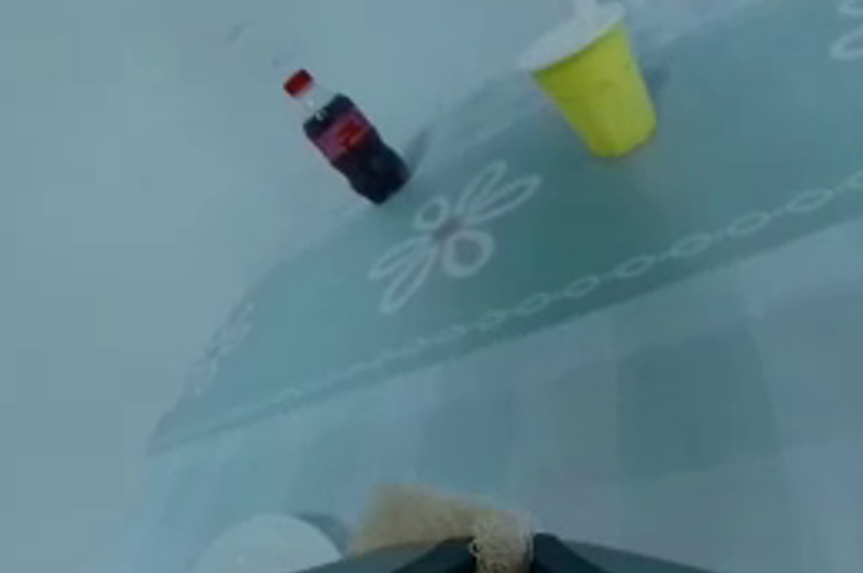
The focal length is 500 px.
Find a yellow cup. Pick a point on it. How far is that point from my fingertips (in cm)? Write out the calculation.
Where the fingertips would meet: pixel (469, 533), depth ≈ 10.7 cm
Yellow cup: pixel (581, 61), depth ≈ 26.4 cm
Forward = object depth - fingertip depth = 26.4 - 10.7 = 15.7 cm
Right of the fingertips ≈ 5.2 cm
Down from the fingertips ≈ -18.3 cm
Distance = √(forward² + right² + down²) = √(15.7² + 5.2² + (-18.3)²) = 24.7 cm
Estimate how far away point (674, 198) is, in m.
0.25
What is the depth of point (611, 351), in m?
0.20
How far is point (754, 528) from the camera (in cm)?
12.5
